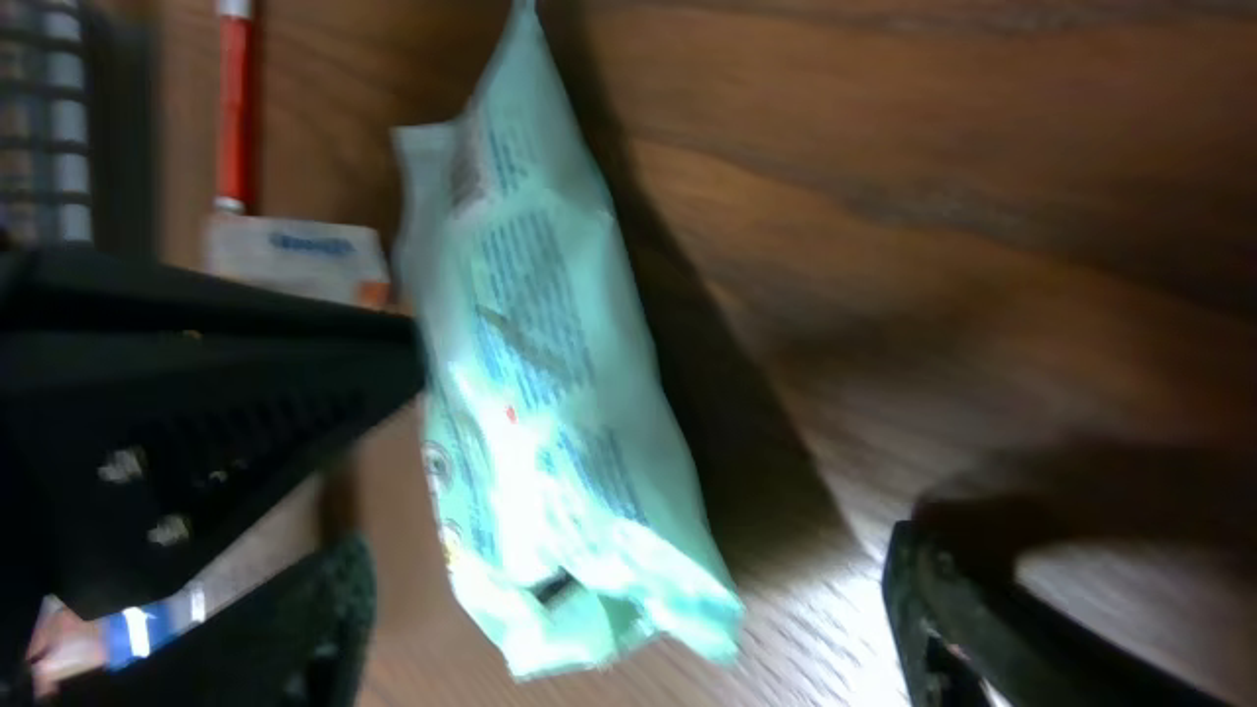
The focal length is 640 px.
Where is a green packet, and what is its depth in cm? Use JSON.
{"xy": [586, 568], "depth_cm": 11.1}
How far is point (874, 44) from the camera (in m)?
0.092
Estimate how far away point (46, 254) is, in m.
0.133
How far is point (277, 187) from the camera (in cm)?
28.9
